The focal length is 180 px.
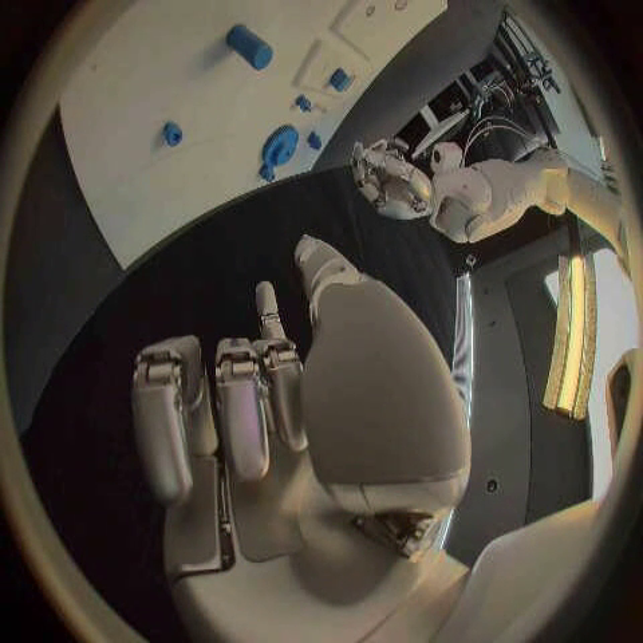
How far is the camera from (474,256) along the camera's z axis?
1994 mm

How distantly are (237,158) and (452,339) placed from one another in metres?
2.097

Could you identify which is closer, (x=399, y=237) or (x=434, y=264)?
(x=399, y=237)

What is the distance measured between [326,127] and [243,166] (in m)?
0.165

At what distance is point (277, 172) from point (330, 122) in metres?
0.118

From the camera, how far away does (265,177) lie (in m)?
0.243

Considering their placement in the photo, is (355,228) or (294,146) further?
(355,228)

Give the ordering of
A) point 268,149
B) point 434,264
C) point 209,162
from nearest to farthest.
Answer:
point 209,162 → point 268,149 → point 434,264

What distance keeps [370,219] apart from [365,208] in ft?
0.224

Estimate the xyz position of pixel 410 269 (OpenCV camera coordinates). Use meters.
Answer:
(0.745, -0.325, 1.295)

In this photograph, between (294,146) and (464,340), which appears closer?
(294,146)

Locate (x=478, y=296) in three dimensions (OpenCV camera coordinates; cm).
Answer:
(204.1, -24.6, 171.6)

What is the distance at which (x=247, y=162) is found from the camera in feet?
0.663

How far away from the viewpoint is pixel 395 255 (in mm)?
1200

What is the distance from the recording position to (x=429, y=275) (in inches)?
59.77

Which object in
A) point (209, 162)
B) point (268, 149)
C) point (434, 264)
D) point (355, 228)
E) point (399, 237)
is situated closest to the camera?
point (209, 162)

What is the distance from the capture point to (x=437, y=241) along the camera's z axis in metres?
1.970

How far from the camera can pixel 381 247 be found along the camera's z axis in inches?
43.31

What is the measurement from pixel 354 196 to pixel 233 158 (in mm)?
1059

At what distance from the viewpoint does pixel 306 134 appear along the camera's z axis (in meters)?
0.235

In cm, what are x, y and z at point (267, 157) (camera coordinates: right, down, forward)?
(-6.9, -18.4, 20.8)

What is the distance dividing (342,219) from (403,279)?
0.592 metres

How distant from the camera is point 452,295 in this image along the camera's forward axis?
1867 mm
